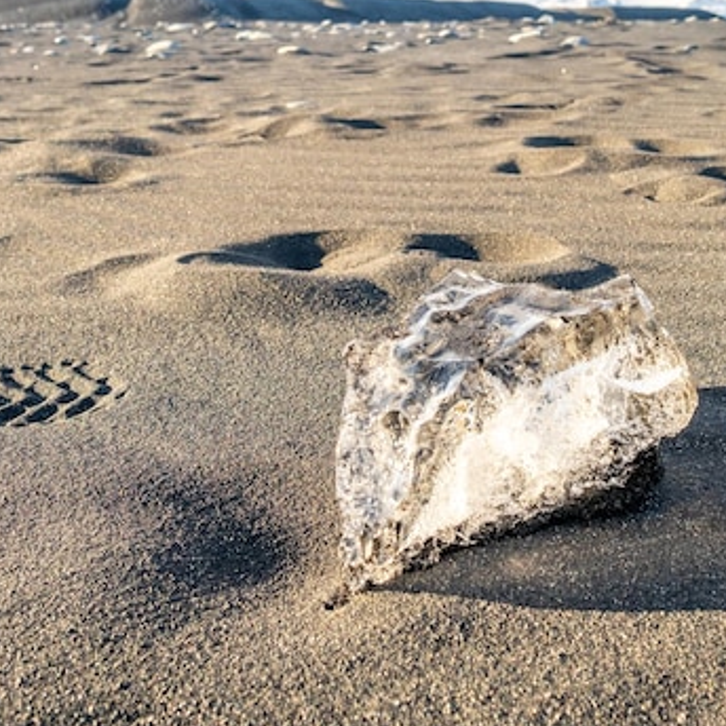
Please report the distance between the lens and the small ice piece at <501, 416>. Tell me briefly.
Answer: The depth is 78.0 centimeters.
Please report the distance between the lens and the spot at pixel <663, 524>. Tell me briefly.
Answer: The depth is 79.9 centimeters.
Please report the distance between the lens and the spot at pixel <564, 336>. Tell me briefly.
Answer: The depth is 79.6 centimeters.
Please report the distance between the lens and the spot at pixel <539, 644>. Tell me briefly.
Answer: The depth is 71.8 centimeters.
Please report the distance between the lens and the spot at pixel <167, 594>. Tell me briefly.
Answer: The depth is 77.3 centimeters.
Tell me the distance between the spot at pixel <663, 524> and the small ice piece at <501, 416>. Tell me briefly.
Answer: My estimate is 12.3 centimeters.
